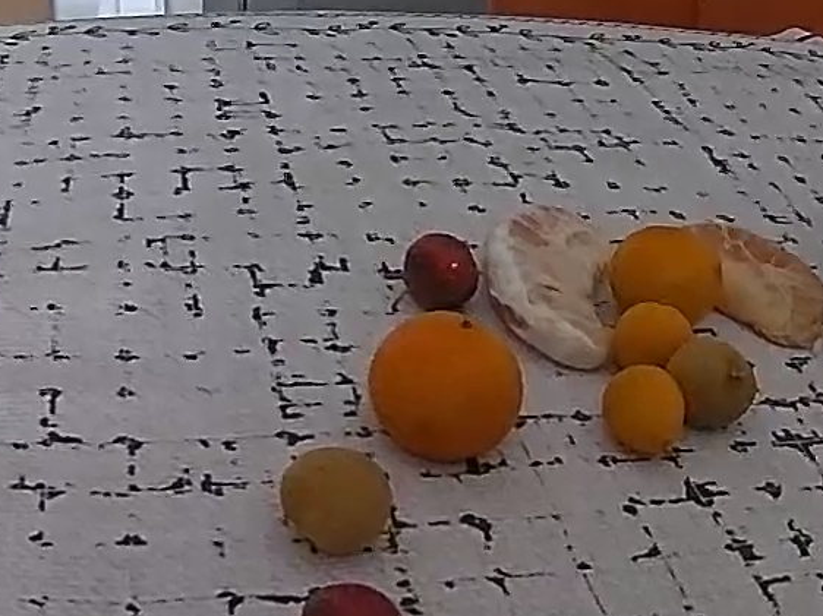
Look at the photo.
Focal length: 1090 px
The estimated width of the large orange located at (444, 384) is 4cm.
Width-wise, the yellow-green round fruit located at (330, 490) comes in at 3cm.
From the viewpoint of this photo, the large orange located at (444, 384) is 29cm away.
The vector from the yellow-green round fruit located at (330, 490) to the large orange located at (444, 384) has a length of 5cm.
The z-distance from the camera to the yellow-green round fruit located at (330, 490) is 26cm.
